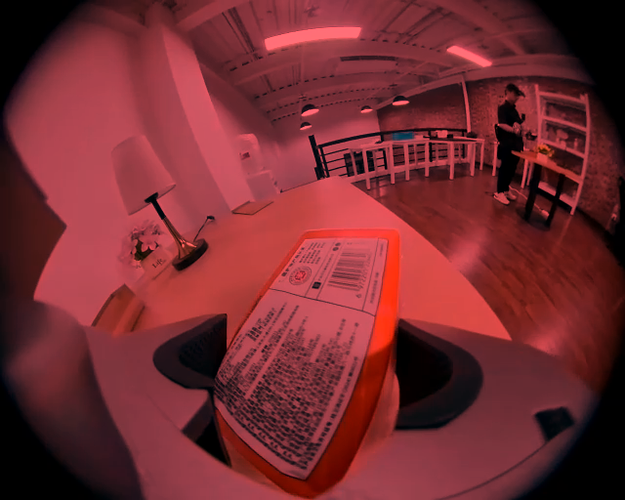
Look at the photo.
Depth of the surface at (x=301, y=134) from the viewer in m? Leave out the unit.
4.47
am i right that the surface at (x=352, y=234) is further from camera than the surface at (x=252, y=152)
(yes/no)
No
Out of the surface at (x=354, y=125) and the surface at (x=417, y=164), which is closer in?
surface at (x=417, y=164)
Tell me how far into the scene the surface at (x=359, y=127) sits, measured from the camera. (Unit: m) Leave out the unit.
4.45
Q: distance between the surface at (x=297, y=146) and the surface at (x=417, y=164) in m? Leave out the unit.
3.91
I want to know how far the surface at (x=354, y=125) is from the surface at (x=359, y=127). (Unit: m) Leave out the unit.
0.24
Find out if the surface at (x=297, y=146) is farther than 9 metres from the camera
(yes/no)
No
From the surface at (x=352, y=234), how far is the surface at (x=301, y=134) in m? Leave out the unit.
6.01
